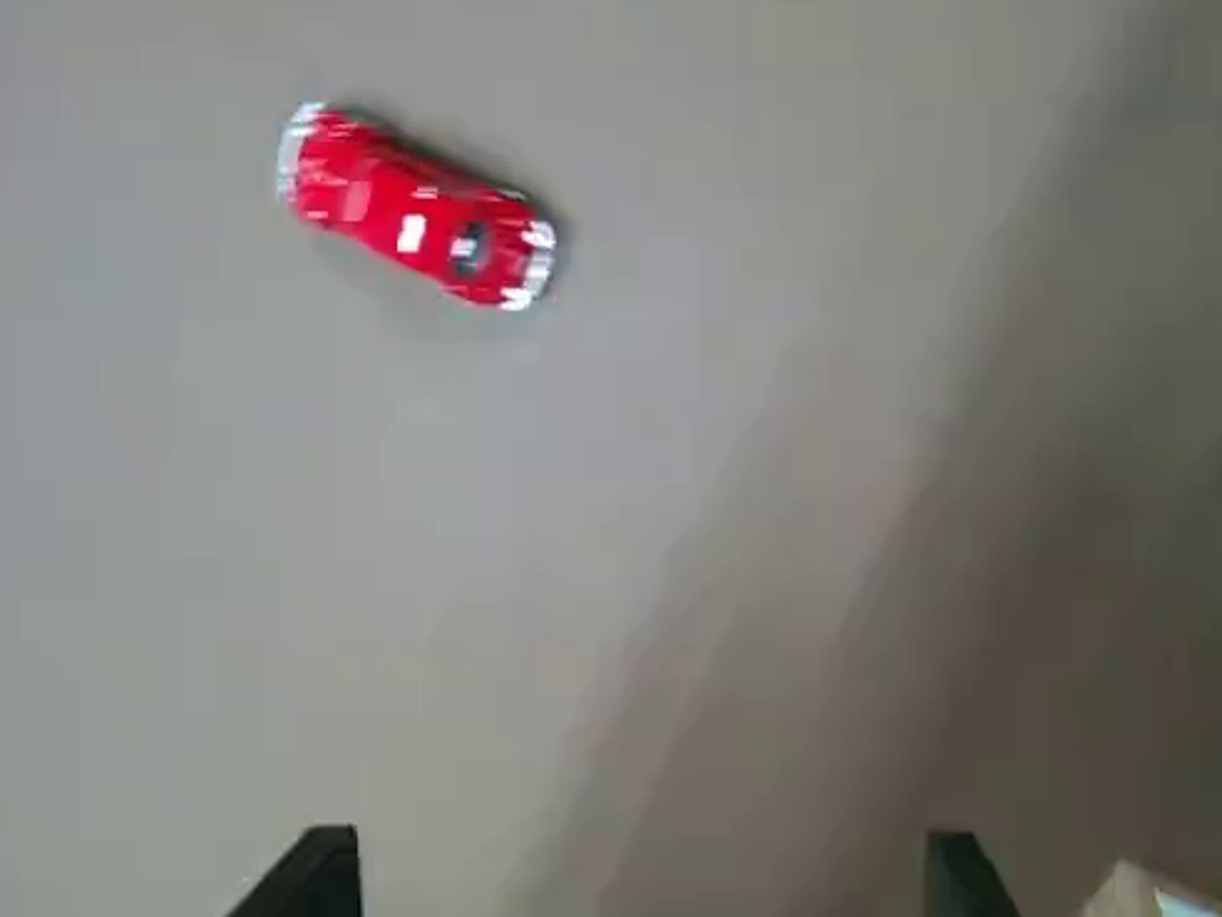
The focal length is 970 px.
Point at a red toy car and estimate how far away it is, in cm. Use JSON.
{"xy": [420, 205], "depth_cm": 37.4}
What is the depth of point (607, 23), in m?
0.371
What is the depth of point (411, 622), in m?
0.469
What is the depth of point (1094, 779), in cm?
43.7
